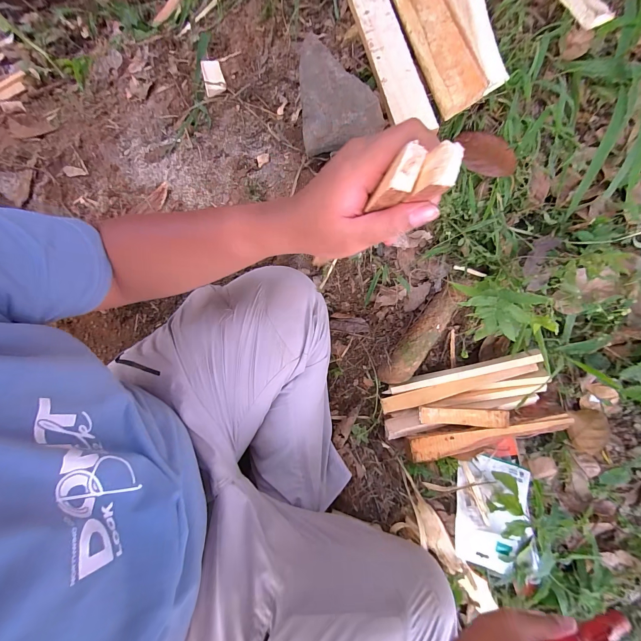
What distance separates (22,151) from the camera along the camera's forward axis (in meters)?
0.596

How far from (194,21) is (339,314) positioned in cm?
72.5

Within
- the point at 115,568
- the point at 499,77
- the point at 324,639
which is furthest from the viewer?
the point at 499,77

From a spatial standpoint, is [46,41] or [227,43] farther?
[46,41]

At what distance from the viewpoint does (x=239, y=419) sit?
1.475 ft

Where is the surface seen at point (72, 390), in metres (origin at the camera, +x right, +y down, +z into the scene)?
(-0.214, 0.061, 0.256)

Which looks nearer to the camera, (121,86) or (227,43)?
(227,43)

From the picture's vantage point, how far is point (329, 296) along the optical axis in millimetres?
578

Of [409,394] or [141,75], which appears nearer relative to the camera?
[409,394]

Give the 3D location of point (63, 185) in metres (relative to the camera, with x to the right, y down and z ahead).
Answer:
(-0.482, -0.252, 0.557)

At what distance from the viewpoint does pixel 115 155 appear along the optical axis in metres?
0.571

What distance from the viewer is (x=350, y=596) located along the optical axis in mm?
379

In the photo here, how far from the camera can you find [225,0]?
2.002ft

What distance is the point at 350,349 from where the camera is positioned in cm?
57.6

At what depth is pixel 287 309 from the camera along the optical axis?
1.399 feet

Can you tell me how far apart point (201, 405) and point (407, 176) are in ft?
1.232

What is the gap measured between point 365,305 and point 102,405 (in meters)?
0.421

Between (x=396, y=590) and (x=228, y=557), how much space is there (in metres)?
0.228

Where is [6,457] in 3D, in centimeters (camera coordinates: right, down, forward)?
(-20.0, 8.7, 18.9)

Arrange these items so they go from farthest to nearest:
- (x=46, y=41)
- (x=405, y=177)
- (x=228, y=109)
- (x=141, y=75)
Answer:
(x=46, y=41)
(x=141, y=75)
(x=228, y=109)
(x=405, y=177)

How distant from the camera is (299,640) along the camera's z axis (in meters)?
0.339

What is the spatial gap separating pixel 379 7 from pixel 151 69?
48.3 centimetres

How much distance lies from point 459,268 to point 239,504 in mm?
480
